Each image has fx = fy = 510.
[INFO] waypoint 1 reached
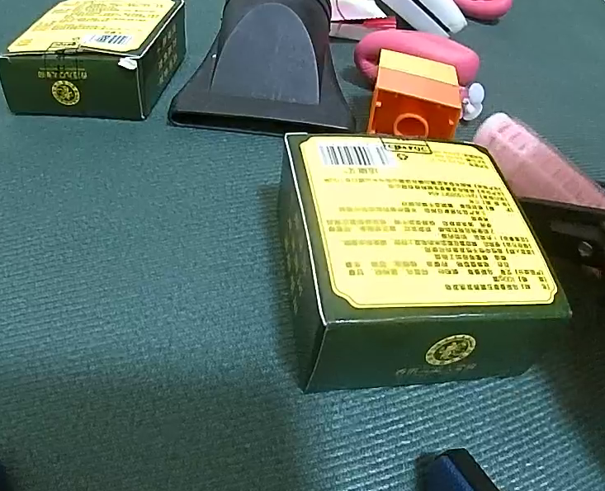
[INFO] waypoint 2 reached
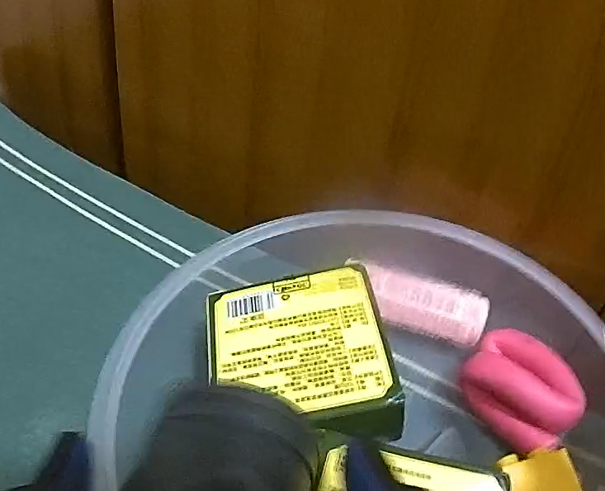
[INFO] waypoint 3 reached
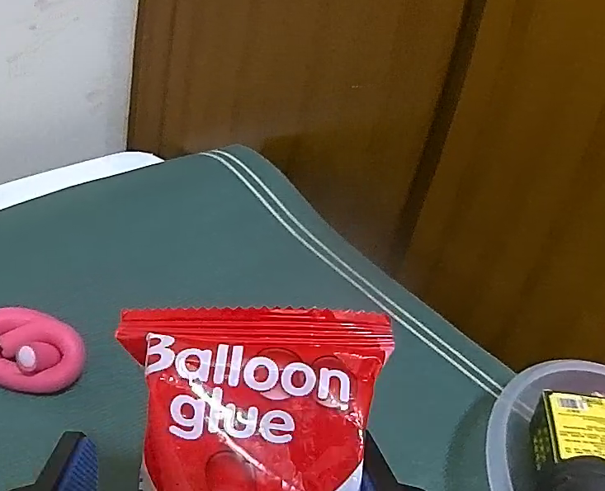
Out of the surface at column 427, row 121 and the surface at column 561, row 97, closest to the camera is the surface at column 561, row 97.
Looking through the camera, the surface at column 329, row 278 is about 38.0 centimeters away.
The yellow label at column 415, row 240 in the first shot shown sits 11.6 centimeters from the camera.
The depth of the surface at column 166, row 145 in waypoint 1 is 18.2 centimeters.
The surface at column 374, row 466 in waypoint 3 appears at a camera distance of 9.7 centimeters.
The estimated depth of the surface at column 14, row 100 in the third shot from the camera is 50.6 centimeters.
